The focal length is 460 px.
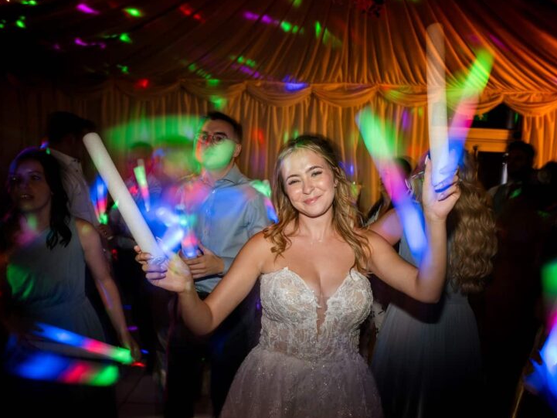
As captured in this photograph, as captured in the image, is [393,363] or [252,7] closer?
[393,363]

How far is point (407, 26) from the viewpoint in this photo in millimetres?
5056

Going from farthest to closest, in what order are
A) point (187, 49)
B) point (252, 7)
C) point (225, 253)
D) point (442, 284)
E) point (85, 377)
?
point (187, 49)
point (252, 7)
point (225, 253)
point (85, 377)
point (442, 284)

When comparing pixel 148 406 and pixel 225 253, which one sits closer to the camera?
pixel 225 253

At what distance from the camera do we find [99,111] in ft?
21.7

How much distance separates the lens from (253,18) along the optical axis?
191 inches

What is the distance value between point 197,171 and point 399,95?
168 inches

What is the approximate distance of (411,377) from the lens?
2.53 meters

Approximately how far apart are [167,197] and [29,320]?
1.22 meters

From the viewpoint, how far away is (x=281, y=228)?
1907 mm

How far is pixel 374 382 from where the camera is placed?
182 centimetres

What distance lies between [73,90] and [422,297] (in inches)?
237

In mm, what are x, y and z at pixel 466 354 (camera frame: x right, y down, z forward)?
(1037, 802, 2511)

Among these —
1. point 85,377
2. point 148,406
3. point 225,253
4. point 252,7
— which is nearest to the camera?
point 85,377

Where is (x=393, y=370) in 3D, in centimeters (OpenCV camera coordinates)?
(65, 90, 257)

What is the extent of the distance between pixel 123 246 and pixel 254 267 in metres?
2.18

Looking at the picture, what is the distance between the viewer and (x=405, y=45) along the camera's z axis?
5462 mm

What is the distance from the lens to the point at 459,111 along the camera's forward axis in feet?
3.44

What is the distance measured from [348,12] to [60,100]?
3.98 meters

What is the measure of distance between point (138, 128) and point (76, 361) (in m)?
4.83

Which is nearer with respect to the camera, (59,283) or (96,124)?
(59,283)

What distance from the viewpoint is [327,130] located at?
6.80 m

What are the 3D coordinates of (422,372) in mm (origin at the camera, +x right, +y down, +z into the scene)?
(795, 896, 2514)
